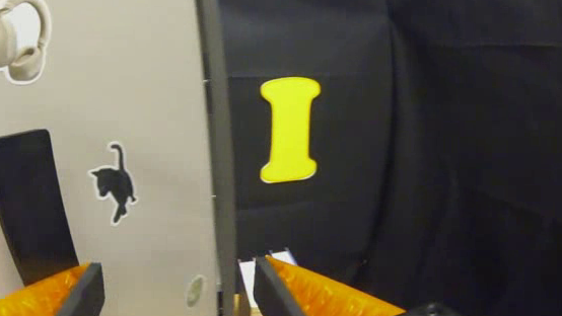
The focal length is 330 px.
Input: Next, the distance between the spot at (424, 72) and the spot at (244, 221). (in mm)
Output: Roughly 670 mm.
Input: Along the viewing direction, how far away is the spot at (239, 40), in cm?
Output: Maybe 73 cm.
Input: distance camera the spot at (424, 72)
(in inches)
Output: Roughly 32 in from the viewpoint.
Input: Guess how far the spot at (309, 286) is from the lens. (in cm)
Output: The camera is 12 cm from the spot at (309, 286).
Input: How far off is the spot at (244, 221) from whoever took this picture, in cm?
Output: It's 85 cm away.
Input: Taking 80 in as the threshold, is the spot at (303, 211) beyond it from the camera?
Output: No.
